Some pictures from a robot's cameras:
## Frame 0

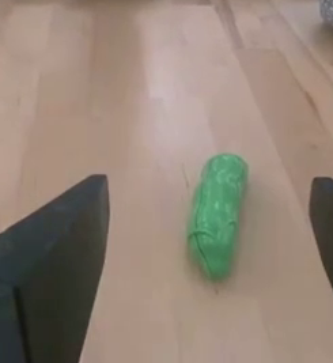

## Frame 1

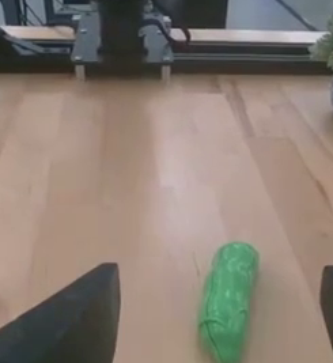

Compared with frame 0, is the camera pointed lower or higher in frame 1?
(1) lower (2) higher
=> 2
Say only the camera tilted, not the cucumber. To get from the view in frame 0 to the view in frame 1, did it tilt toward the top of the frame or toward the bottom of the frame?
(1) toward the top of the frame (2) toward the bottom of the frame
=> 1
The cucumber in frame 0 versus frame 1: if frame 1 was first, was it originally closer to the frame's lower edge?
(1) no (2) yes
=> 2
